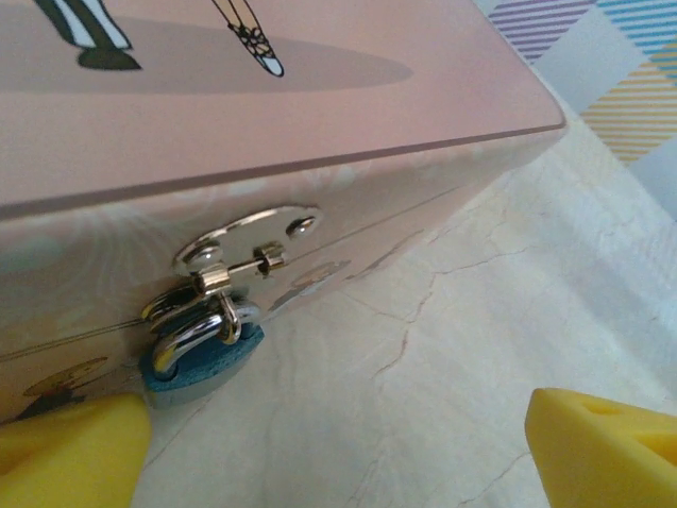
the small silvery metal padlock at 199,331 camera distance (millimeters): 76
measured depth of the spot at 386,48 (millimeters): 85
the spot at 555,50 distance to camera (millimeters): 516
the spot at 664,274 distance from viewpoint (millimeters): 354
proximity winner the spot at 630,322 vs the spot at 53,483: spot at 53,483
